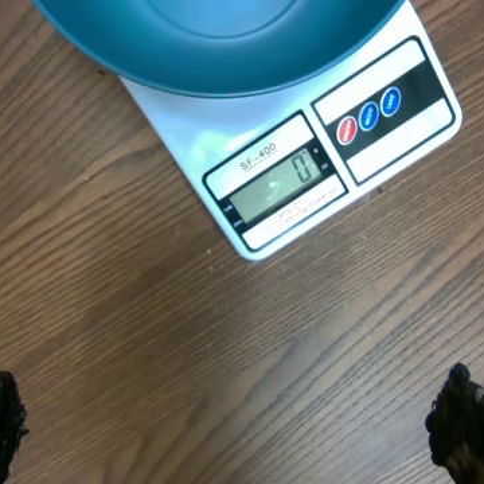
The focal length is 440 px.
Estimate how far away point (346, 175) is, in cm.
25.4
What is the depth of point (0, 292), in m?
0.280
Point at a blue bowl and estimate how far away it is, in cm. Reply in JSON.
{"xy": [196, 47], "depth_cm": 22.4}
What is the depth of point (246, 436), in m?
0.301
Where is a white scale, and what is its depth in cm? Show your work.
Pixel: (285, 152)
Endpoints: (186, 174), (421, 24)
Span in the image = √((421 − 186)² + (174 − 24)²) = 279 px
Actual span ≈ 15.3 cm
Depth = focal length × actual span / span in the image = 440 × 15.3 / 279 = 24.1 cm
